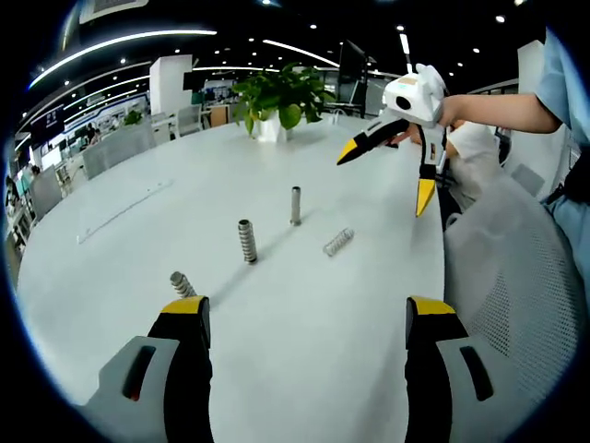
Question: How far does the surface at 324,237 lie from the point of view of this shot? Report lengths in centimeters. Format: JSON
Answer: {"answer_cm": 26.5}

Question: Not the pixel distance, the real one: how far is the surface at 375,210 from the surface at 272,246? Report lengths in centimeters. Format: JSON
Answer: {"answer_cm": 19.0}

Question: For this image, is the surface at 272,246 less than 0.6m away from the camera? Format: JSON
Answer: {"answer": true}

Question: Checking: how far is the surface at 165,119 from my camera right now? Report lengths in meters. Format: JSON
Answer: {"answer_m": 2.349}

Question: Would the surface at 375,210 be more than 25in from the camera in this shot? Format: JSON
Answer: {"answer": false}

